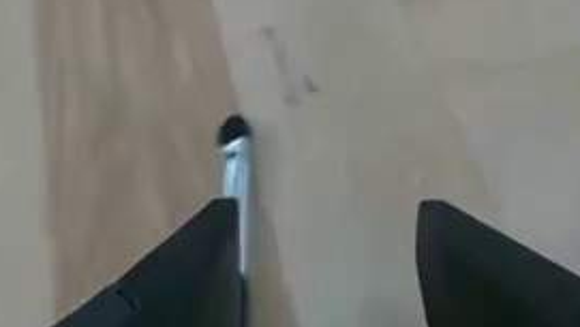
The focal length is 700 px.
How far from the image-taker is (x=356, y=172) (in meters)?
0.143

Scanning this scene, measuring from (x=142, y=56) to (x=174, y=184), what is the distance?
0.036 metres

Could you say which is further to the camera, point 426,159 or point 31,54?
point 31,54

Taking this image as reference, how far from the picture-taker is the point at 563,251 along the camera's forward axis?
0.430 feet

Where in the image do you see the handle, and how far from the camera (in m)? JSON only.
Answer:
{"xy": [236, 161], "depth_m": 0.147}

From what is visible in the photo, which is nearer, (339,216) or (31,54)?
(339,216)

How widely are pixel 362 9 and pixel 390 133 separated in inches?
1.35

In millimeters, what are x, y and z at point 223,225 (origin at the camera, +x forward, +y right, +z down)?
(96, -9, 8)

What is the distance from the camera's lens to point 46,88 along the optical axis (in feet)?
0.534

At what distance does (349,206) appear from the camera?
0.140m

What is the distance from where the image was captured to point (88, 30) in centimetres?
16.9

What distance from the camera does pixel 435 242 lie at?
0.097 metres

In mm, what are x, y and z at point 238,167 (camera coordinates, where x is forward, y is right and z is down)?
(147, -11, 1)

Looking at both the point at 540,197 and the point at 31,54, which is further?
the point at 31,54

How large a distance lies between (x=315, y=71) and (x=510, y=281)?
0.087 metres

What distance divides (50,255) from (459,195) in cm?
8.3

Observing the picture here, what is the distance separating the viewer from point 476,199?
138mm

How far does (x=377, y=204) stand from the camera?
14.0 centimetres
